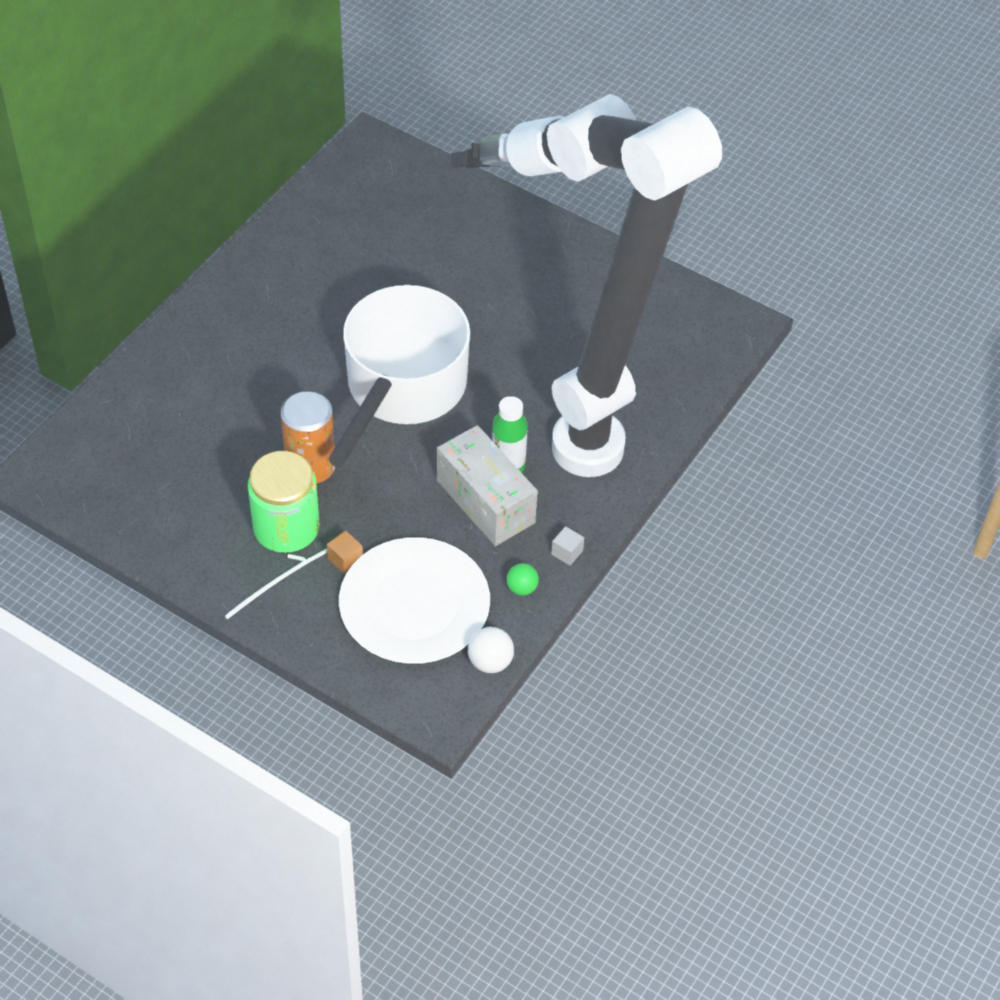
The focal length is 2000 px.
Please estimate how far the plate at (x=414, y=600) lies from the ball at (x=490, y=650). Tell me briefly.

I get 0.5 ft.

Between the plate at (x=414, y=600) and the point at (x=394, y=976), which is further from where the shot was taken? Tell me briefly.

I think the point at (x=394, y=976).

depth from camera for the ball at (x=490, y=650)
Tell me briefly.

I'd estimate 8.1 ft.

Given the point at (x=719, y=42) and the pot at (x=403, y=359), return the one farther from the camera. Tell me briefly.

The point at (x=719, y=42) is further away.

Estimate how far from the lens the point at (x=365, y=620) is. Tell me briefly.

That's 8.3 ft.

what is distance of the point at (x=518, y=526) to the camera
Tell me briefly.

Roughly 8.6 ft.

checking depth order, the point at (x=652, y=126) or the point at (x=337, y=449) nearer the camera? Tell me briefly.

That's the point at (x=652, y=126).

